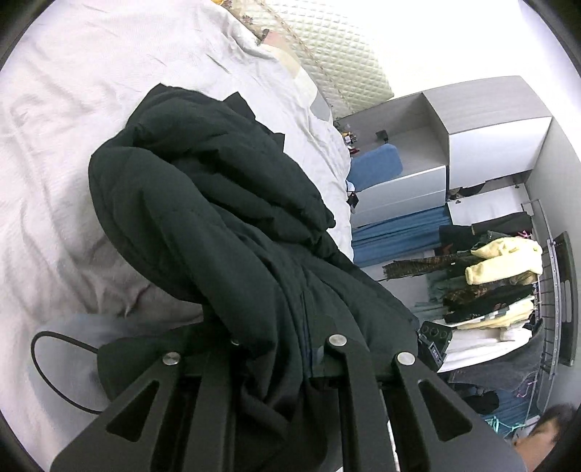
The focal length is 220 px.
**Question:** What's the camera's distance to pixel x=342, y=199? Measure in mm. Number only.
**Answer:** 1106

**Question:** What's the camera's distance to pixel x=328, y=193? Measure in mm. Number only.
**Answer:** 969

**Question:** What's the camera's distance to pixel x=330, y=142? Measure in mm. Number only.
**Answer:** 1044

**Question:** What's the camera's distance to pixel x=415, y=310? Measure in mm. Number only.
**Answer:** 1461

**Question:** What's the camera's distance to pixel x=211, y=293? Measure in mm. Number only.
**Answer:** 82

